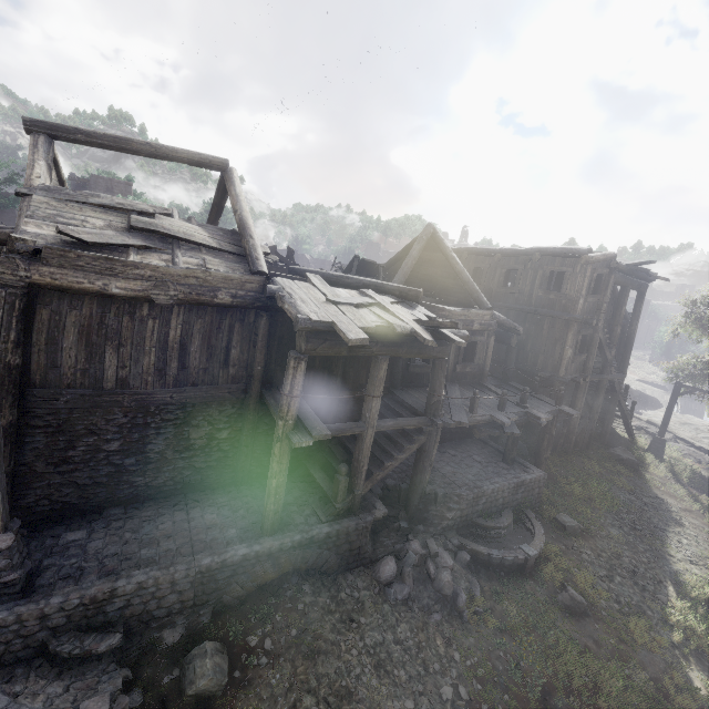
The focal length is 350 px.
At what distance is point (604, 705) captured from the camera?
7.87 metres

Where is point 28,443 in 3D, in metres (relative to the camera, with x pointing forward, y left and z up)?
(7.37, 6.78, -1.85)

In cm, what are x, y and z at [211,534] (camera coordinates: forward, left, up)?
(824, 334, -419)

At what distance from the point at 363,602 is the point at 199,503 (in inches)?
190

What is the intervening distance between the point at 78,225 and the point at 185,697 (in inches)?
371

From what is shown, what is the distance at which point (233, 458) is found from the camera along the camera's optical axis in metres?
9.92

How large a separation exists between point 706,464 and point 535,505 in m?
19.7

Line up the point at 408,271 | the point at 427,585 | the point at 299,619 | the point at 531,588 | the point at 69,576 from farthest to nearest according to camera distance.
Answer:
1. the point at 408,271
2. the point at 531,588
3. the point at 427,585
4. the point at 299,619
5. the point at 69,576

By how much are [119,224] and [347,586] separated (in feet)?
34.0

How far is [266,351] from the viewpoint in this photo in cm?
953

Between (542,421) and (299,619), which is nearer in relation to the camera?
(299,619)

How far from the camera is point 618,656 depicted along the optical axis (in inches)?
357

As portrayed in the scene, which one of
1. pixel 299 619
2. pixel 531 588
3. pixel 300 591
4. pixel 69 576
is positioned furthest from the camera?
pixel 531 588

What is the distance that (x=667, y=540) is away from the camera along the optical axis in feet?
46.0

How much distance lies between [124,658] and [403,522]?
722 cm

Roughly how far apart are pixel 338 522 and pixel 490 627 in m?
4.55

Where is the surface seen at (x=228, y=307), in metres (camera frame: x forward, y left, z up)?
(8.76, 3.11, 1.16)

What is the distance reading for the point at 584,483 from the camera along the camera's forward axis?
52.5 ft

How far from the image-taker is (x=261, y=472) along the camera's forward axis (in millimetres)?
10484

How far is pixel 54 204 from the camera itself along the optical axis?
25.4ft

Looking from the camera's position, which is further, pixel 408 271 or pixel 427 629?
pixel 408 271

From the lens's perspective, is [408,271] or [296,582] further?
[408,271]

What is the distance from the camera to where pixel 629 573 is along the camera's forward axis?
466 inches
